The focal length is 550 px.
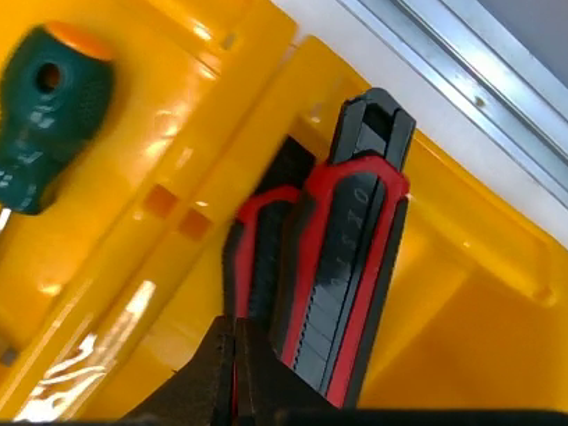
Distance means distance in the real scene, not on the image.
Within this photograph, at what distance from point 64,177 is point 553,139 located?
0.188 meters

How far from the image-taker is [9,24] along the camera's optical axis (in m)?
0.179

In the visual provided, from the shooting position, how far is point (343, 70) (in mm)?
160

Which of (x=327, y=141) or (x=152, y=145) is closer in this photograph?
(x=327, y=141)

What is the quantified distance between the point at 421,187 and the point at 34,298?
0.476 ft

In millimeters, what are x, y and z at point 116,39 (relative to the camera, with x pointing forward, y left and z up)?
(184, 57, 58)

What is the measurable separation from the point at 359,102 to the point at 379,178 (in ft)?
0.068

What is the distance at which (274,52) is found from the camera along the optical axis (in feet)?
0.476

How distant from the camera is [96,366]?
13.1 cm

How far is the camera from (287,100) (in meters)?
0.141

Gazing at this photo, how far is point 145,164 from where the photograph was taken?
194 millimetres

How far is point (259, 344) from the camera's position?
121mm

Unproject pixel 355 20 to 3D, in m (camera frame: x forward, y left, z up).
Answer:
(0.205, -0.025, 0.069)

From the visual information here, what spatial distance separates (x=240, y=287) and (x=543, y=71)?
0.143 metres

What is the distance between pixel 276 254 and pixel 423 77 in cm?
9.3

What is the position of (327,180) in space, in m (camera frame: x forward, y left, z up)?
(0.149, -0.011, 0.009)

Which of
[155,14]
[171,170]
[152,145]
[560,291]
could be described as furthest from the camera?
[152,145]

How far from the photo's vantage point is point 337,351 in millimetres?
154

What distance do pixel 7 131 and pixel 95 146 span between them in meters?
0.035

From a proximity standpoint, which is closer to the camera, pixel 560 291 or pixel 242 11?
pixel 242 11

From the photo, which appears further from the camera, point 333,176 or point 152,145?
point 152,145

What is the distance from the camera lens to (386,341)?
21.7 cm

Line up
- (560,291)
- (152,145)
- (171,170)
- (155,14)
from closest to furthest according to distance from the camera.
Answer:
(171,170)
(155,14)
(560,291)
(152,145)
